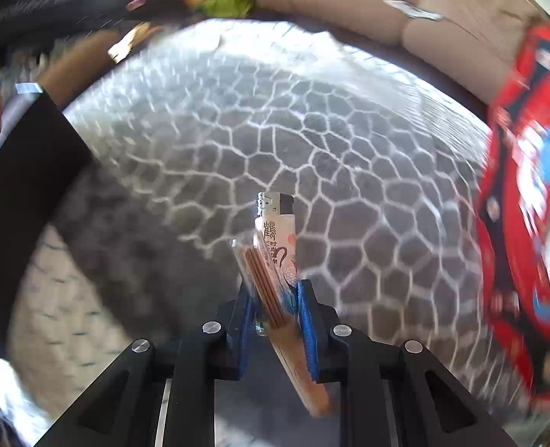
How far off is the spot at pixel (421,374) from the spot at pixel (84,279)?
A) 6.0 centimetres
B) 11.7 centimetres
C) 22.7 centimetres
C) 22.7 centimetres
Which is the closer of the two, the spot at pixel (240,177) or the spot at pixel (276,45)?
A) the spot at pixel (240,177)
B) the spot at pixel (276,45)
A) the spot at pixel (240,177)
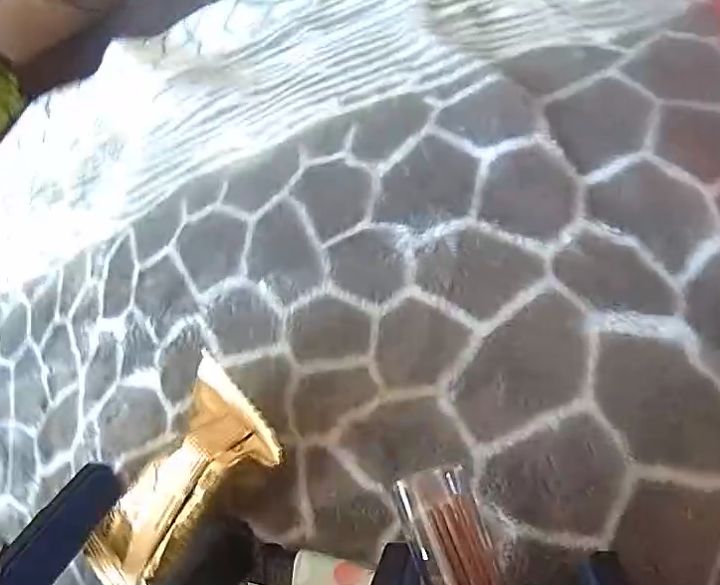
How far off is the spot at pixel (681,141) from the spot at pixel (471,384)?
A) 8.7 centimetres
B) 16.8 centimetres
A) 8.7 centimetres
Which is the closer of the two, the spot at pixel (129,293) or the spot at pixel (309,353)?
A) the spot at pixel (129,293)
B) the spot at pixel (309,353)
B) the spot at pixel (309,353)
